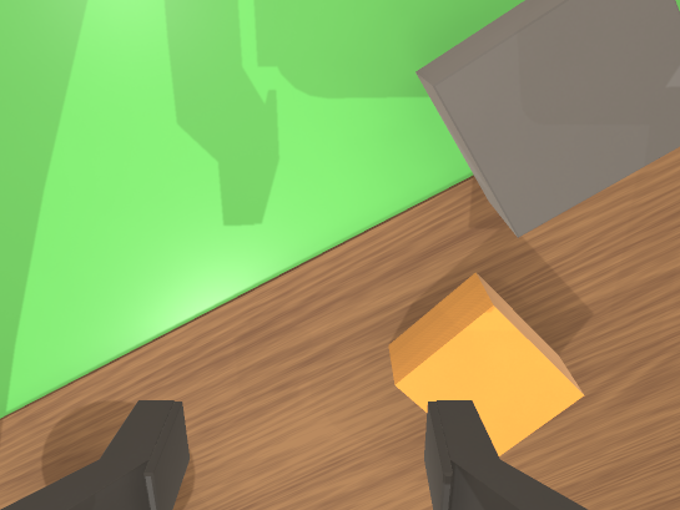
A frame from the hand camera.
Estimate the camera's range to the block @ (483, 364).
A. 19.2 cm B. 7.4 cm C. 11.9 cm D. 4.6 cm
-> A.
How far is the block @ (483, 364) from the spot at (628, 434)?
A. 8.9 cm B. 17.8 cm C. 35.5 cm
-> A.
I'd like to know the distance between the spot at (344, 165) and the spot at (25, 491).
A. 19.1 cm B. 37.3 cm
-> A.
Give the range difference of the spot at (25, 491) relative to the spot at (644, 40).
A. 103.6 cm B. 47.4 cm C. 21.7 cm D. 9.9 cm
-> D.
